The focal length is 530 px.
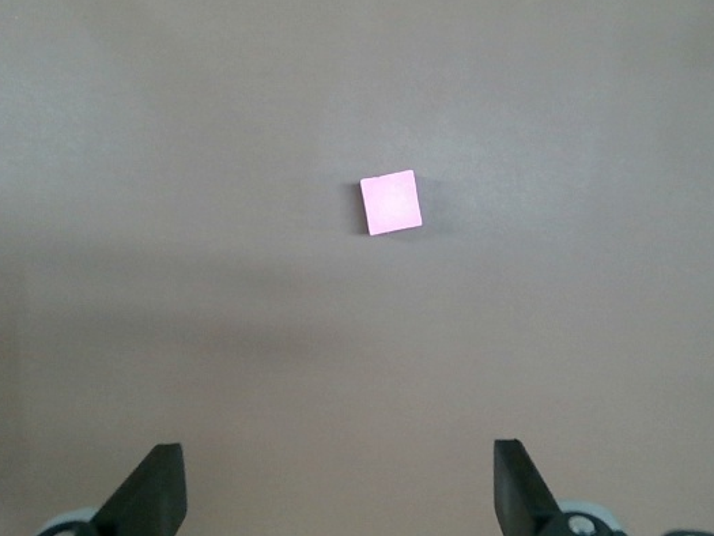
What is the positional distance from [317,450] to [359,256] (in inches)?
10.09

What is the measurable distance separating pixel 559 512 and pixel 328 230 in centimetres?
54.6

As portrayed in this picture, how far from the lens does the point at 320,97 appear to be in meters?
0.63

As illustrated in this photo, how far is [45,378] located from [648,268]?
768mm

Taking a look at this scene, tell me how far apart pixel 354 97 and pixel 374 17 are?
0.316 feet

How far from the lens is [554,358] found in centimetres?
66.1

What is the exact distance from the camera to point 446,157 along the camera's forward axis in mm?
632

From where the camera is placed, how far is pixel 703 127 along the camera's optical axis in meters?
0.62

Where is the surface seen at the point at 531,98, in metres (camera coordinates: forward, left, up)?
(0.621, -0.210, 0.204)

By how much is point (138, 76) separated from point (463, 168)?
40.3 cm

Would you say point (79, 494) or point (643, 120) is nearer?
point (643, 120)

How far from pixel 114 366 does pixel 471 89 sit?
55.7cm

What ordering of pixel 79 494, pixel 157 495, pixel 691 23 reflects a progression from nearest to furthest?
pixel 157 495, pixel 691 23, pixel 79 494

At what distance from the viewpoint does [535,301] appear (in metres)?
0.65

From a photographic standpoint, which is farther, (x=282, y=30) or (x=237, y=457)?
(x=237, y=457)

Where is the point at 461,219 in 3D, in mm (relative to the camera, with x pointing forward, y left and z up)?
(641, -129, 59)

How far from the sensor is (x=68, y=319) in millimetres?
662

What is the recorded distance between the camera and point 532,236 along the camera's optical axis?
2.106ft

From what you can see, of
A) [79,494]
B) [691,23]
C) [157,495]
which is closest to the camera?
[157,495]

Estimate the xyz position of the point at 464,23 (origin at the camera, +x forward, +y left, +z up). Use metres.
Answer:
(0.611, -0.128, 0.290)

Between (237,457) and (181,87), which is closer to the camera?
(181,87)

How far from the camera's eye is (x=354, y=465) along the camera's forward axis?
2.239 feet

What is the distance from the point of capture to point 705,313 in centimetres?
64.9
